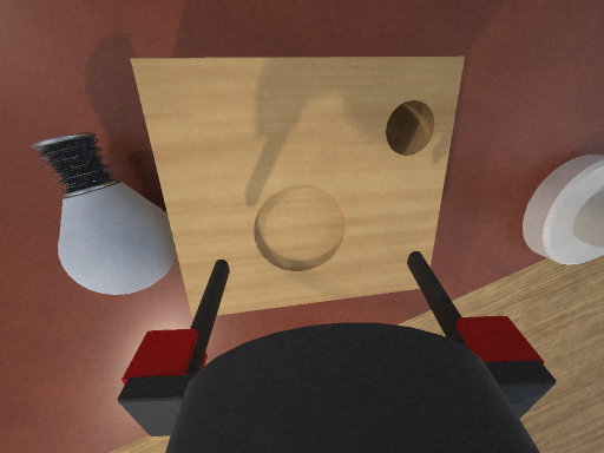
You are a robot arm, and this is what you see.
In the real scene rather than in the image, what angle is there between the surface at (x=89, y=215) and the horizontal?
about 31°

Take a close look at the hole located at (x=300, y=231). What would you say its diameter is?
about 5 centimetres

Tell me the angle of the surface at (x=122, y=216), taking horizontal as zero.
about 53°

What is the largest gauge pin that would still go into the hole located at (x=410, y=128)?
about 3 centimetres

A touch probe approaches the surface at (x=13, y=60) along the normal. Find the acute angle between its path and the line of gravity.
about 0°

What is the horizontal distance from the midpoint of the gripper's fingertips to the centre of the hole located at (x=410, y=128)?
about 8 centimetres

